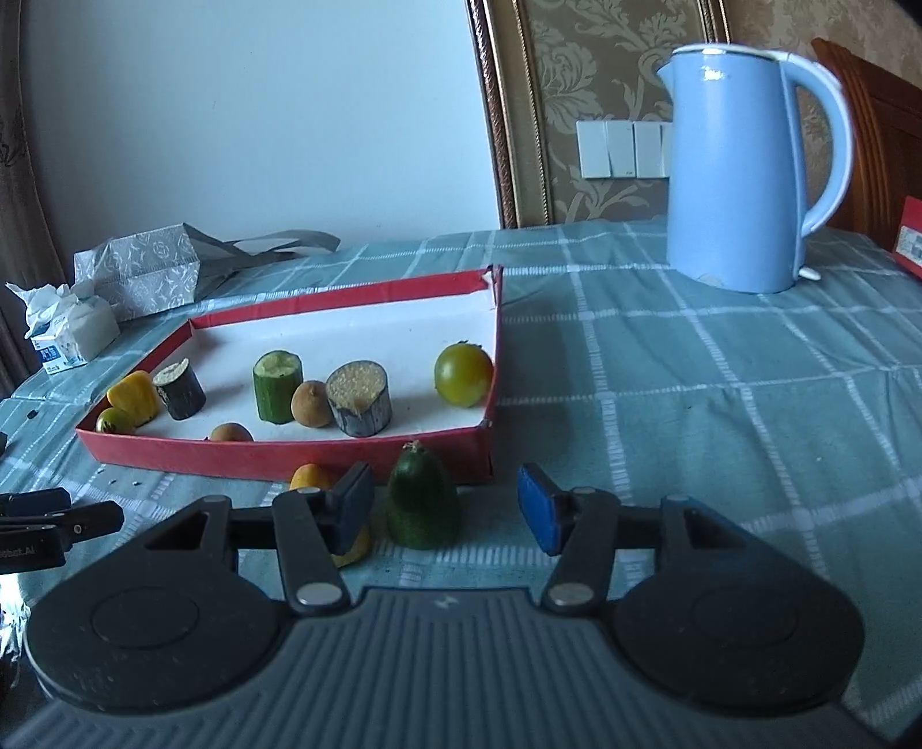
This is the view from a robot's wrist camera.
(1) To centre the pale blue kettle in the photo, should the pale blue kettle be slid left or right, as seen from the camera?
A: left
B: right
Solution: A
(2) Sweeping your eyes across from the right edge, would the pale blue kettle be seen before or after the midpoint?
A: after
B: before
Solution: B
